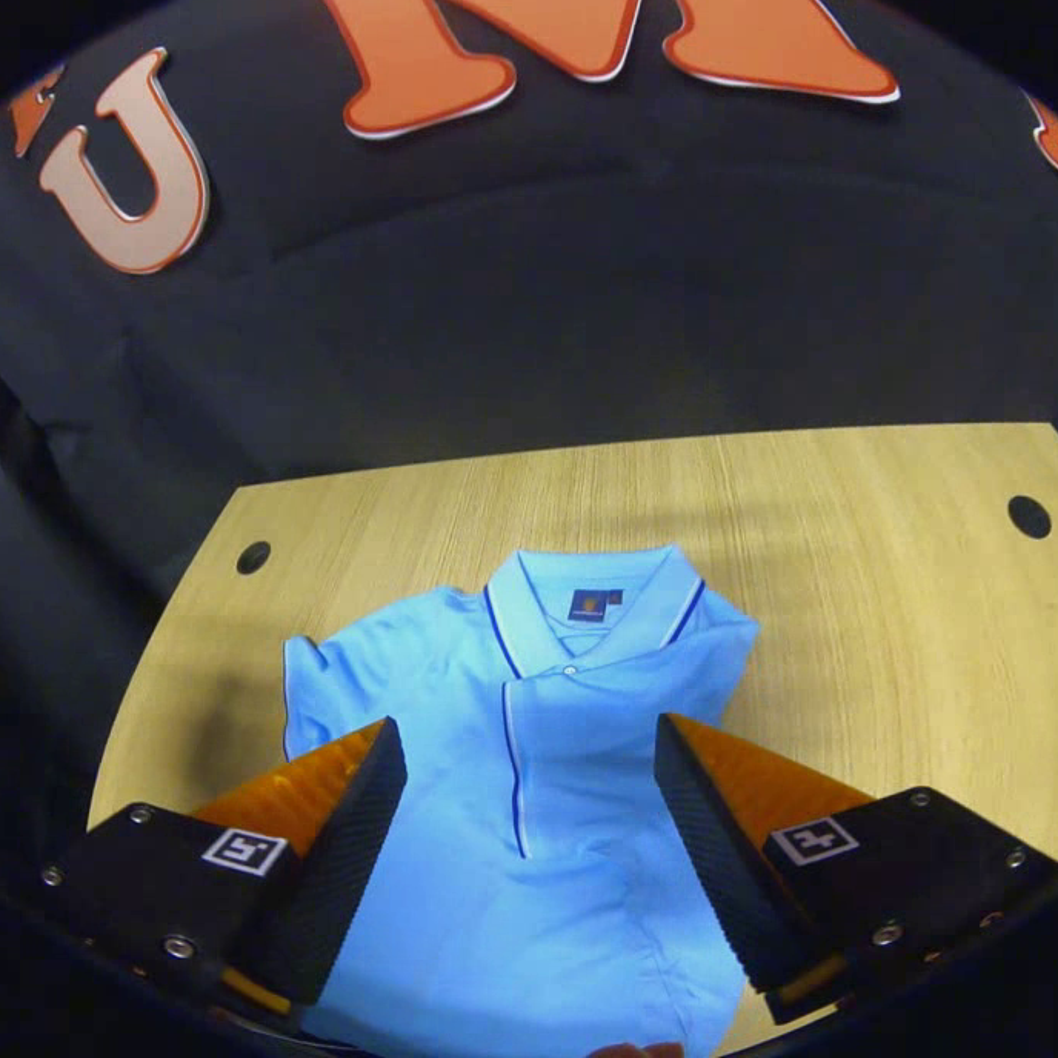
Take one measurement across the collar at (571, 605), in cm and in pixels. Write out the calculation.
True size ≈ 16.9 cm
Edges: (493, 618), (703, 585)
Size in pixels = √((703 - 493)² + (618 - 585)²) = 213 px
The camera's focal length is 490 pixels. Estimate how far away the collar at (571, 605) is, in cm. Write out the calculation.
Depth = focal length · true size / size in pixels = 490 · 16.9 / 213 = 38.9 cm
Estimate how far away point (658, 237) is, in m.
0.292
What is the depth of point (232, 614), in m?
0.498
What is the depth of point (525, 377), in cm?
44.4
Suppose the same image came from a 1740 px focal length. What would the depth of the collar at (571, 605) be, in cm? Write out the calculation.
Depth = focal length · true size / size in pixels = 1740 · 16.9 / 213 = 138.1 cm
